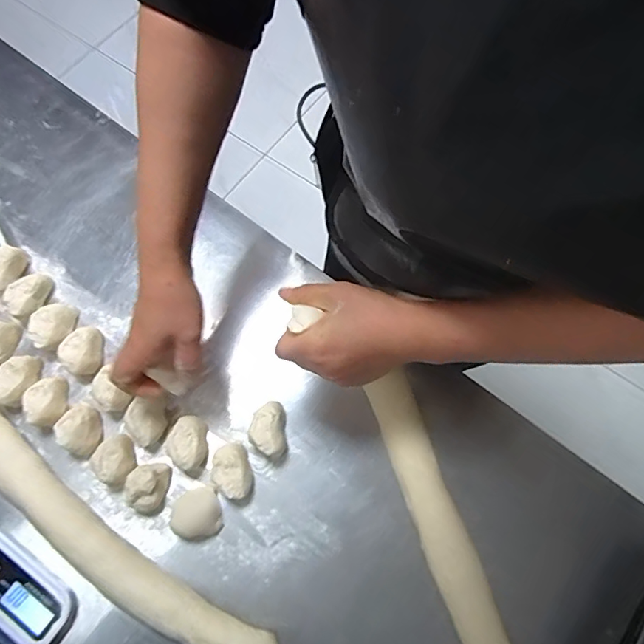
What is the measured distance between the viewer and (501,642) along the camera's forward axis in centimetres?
44.5

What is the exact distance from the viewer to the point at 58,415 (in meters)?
0.530

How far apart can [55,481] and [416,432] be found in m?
0.380

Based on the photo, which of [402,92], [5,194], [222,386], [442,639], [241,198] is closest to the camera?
[402,92]

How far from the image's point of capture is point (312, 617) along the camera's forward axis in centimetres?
48.0

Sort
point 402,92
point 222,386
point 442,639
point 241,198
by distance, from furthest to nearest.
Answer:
point 241,198 → point 222,386 → point 442,639 → point 402,92

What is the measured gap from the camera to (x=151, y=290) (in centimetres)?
43.0

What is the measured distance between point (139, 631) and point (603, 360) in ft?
1.619

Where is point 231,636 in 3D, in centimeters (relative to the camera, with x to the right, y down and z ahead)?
(-8.4, 29.2, 45.2)

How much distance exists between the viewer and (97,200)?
0.633 meters

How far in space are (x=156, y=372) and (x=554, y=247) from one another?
359mm

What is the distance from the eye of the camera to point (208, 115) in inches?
16.00

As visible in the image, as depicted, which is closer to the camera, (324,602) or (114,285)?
(324,602)

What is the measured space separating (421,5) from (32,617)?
0.587 m

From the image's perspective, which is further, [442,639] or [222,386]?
[222,386]

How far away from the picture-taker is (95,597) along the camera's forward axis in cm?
48.2

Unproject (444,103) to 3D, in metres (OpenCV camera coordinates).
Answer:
(0.061, -0.108, 0.240)

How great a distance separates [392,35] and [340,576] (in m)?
0.472

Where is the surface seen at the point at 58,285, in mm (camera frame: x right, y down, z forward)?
(-323, -45, 597)

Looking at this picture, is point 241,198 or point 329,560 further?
point 241,198

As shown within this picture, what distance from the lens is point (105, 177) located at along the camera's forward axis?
64.3 centimetres

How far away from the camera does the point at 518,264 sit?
0.935 ft

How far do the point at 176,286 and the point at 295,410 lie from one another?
20.8 centimetres
